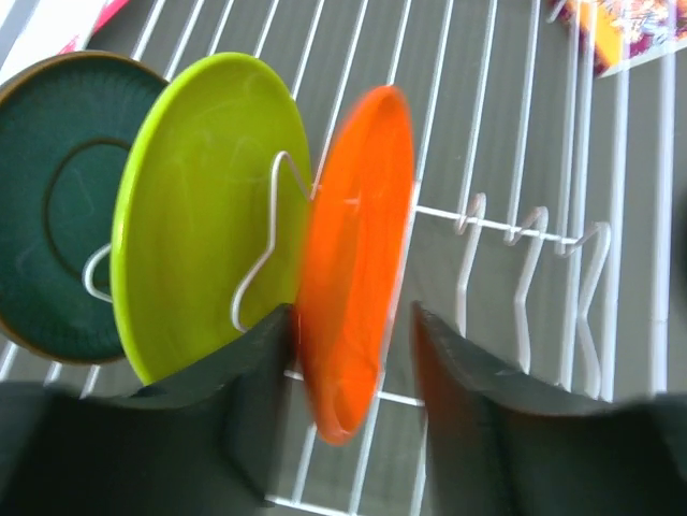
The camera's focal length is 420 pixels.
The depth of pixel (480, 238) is 11 in.
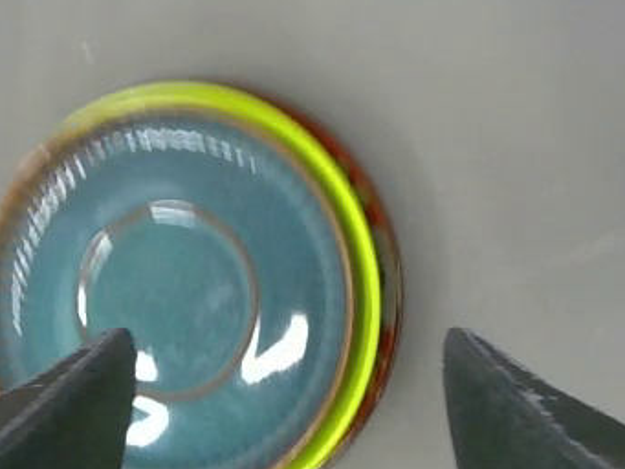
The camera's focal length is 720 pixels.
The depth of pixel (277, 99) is 11 in.
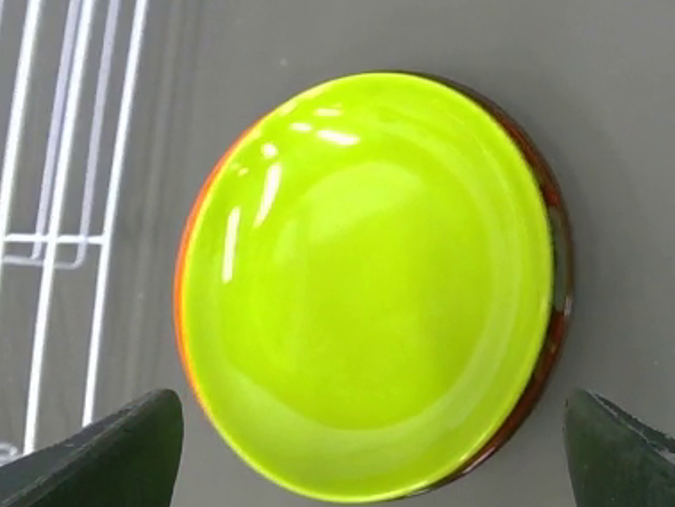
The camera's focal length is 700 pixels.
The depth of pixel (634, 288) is 9 in.
